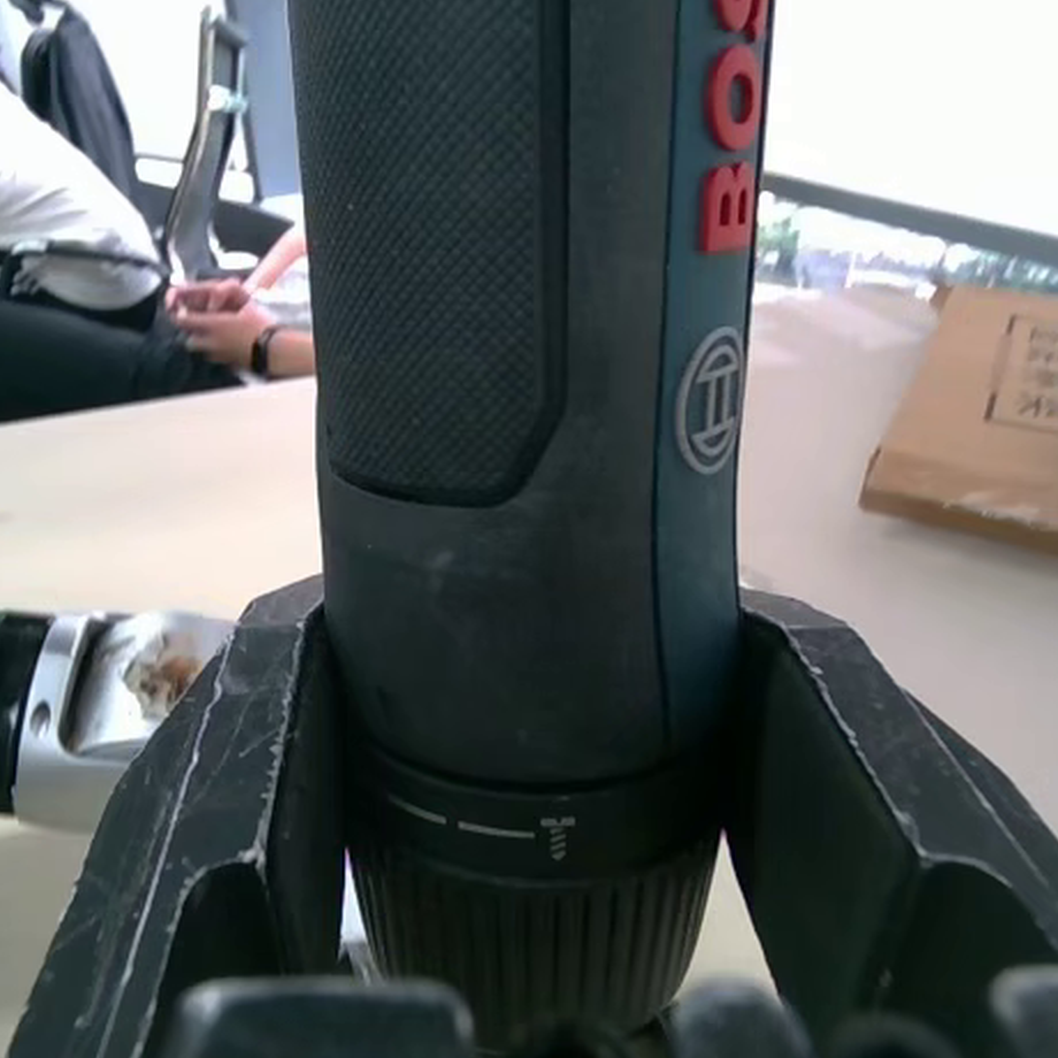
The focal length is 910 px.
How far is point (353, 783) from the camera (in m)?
0.082
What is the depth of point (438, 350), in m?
0.064
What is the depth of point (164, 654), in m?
0.265
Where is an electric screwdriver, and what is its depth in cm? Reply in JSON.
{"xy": [530, 129], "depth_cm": 5.8}
